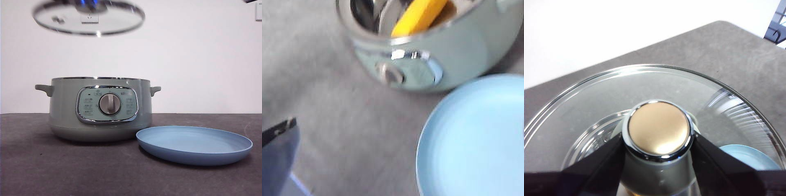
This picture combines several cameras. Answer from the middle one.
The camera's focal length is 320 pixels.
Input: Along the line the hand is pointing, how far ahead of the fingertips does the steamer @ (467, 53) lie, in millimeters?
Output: 248 mm
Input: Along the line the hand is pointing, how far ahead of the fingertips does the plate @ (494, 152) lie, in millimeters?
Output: 207 mm
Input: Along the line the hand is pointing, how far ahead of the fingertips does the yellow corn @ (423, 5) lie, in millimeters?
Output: 338 mm
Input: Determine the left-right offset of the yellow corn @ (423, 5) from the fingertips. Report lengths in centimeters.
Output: 1.3 cm to the right
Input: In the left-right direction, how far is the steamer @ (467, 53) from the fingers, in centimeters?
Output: 6.4 cm to the right
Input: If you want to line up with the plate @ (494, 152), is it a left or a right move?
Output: right
